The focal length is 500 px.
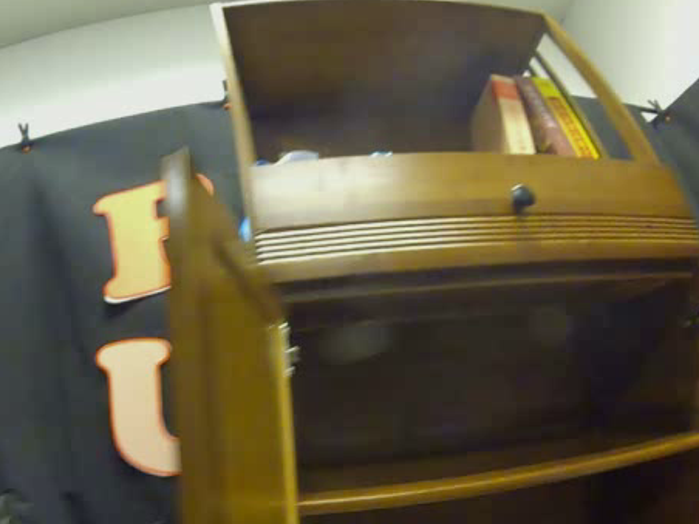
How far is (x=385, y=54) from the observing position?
889mm

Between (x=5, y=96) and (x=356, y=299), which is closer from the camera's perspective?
(x=356, y=299)

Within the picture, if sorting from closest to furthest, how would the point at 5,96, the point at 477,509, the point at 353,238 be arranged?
the point at 353,238
the point at 477,509
the point at 5,96

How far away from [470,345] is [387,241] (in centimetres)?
42.8

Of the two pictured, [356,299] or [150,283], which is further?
[150,283]

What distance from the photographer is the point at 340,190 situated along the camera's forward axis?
1.720 feet

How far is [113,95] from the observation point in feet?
6.43

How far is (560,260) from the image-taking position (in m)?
0.51

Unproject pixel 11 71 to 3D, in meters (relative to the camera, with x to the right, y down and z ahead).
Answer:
(-1.607, -1.283, 2.021)

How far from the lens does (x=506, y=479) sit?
16.63 inches

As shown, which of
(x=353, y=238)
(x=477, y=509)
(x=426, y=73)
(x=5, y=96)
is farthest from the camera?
(x=5, y=96)

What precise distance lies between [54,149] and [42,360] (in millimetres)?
674

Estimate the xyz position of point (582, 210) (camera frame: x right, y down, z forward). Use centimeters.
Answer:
(27.8, -8.2, 54.1)

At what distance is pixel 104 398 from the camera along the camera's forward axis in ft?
2.94

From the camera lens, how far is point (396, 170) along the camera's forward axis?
1.779 ft

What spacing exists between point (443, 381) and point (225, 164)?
2.331 feet

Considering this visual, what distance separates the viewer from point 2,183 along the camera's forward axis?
1.06 m

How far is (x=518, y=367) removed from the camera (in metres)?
0.84

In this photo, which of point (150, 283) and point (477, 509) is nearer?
point (477, 509)

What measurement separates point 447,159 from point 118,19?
241.9 centimetres

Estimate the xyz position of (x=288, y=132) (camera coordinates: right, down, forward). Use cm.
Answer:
(-10.9, -31.0, 100.7)

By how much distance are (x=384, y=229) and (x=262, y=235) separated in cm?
12.3

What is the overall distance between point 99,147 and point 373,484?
1.12 m
